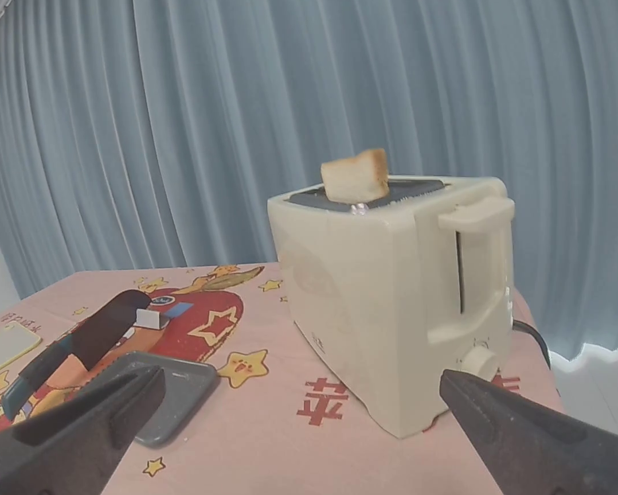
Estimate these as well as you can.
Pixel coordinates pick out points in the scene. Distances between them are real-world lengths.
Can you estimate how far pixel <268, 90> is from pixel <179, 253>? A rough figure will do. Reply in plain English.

The distance is about 83 cm.

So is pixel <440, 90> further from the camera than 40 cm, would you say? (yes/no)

Yes.

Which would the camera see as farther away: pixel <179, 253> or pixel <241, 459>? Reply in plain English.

Pixel <179, 253> is the more distant one.

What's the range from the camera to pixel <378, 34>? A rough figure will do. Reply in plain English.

About 78 cm from the camera.

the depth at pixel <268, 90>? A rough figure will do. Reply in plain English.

The depth is 94 cm.

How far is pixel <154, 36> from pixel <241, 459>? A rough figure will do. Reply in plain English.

Close to 142 cm.

